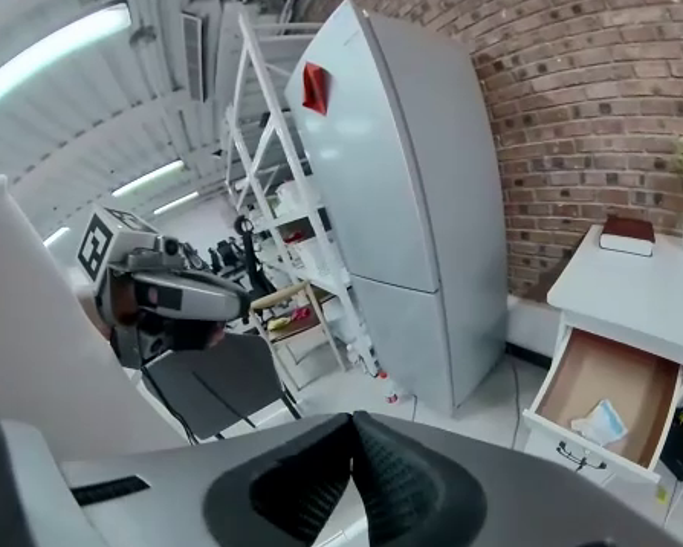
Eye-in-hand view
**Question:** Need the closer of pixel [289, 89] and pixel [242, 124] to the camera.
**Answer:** That would be pixel [289, 89].

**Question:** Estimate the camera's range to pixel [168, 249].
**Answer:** 0.240m, roughly.

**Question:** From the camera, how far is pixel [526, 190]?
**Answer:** Depth: 0.866m.

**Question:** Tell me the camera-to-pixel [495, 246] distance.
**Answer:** The depth is 0.936m.

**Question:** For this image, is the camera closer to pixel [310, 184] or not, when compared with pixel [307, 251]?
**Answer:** yes

